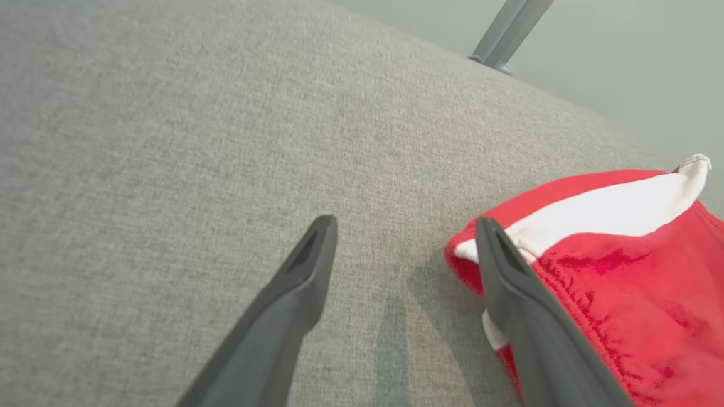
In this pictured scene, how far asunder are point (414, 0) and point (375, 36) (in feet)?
1.104

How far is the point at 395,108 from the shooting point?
0.703 ft

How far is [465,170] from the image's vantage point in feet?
0.661

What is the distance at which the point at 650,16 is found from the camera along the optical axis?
20.57 inches

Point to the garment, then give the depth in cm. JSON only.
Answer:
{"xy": [682, 307], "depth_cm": 17.1}

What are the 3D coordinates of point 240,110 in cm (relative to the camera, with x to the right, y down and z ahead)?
(-5.8, -4.5, 17.2)

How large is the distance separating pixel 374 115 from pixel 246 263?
4.48 inches

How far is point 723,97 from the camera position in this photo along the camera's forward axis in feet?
2.026

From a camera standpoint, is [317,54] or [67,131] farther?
[317,54]

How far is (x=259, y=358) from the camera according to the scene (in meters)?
0.068

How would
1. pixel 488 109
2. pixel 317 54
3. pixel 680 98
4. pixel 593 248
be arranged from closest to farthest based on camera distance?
pixel 593 248 < pixel 317 54 < pixel 488 109 < pixel 680 98

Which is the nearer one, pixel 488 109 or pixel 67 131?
pixel 67 131

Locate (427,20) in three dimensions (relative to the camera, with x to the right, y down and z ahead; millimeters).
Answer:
(106, -298, 558)

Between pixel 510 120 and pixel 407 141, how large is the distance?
0.109 metres

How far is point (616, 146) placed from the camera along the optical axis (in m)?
0.309

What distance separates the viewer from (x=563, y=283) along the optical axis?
0.535 ft

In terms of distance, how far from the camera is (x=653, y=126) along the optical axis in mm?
690

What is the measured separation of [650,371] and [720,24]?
0.710m
